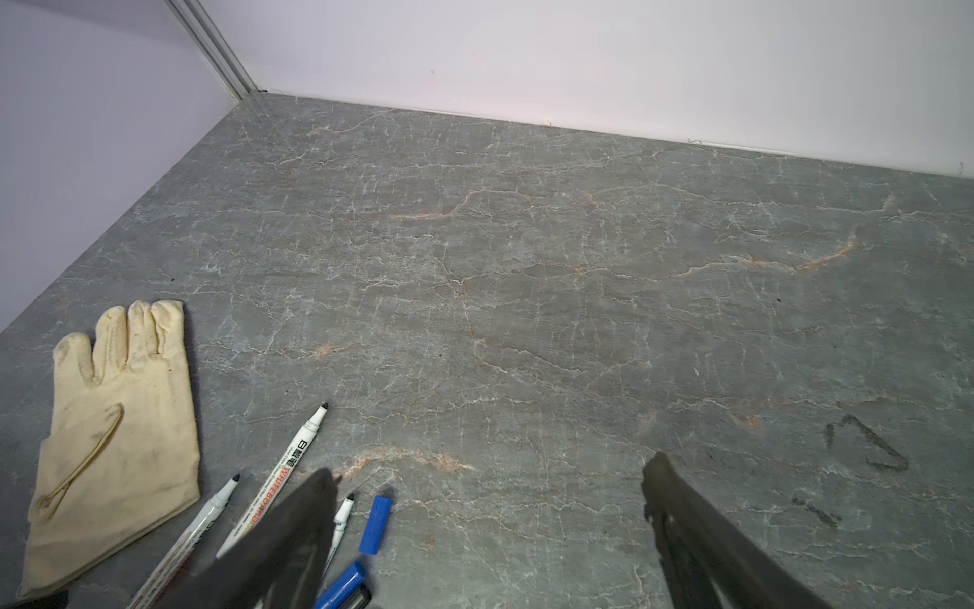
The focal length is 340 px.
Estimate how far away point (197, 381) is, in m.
0.34
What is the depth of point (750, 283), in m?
0.32
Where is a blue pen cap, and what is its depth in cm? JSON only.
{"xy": [373, 534], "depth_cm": 25.1}
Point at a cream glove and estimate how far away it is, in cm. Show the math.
Pixel: (119, 451)
Edges: (107, 556), (140, 302)
Apparent size = sqrt((140 - 107)^2 + (556 - 302)^2) = 256 px
Physical size: about 23.1 cm
Distance from the camera = focal length * physical size / apparent size = 340 * 23.1 / 256 = 30.7 cm
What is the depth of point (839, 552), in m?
0.22
